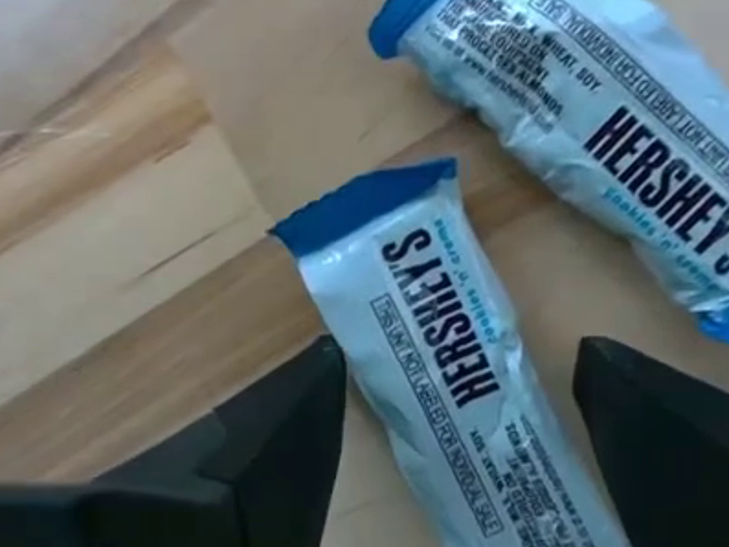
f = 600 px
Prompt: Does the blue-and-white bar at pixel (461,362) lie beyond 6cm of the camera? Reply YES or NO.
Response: YES.

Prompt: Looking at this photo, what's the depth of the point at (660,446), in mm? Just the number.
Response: 77

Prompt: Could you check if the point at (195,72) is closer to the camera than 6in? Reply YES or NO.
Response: YES.

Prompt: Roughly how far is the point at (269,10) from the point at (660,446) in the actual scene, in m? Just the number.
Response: 0.096

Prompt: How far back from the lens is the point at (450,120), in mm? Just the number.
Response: 102

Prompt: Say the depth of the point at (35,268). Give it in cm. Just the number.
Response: 12.2

